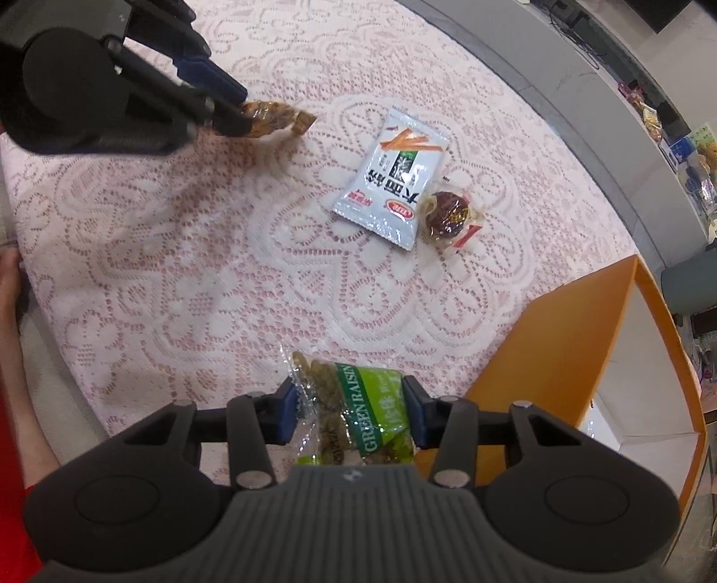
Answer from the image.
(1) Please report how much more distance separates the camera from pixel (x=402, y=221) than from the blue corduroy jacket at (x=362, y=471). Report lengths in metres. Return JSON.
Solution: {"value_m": null}
(2) Say the depth of pixel (x=115, y=430). Report lengths in metres. Return JSON.
Solution: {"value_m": 0.161}
(3) Tell me the distance between the camera and the green raisin packet. Report lengths in metres. Return JSON.
Solution: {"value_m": 0.121}
(4) Report the depth value at pixel (x=440, y=21). Report lengths in metres. Return JSON.
Solution: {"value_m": 1.228}
